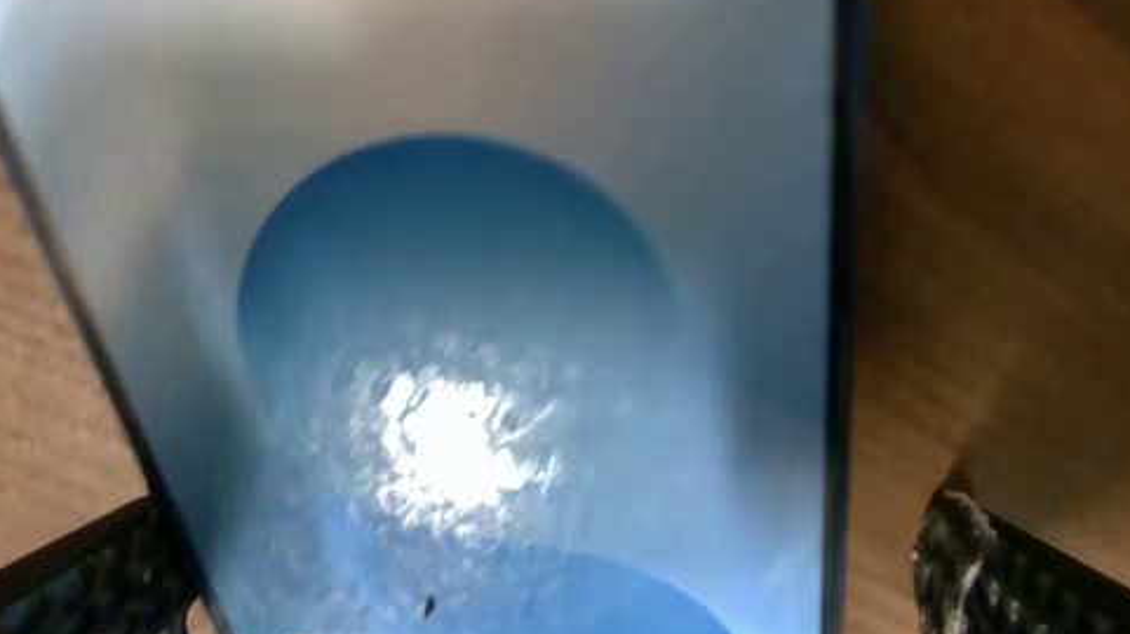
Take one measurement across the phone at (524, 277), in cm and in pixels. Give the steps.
True size ≈ 8.4 cm
Endpoints: (57, 277), (846, 277)
Size in the image = 846 − 57 = 789 px
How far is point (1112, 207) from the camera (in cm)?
7.6
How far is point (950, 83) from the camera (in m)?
0.07
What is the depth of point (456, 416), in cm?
8.4
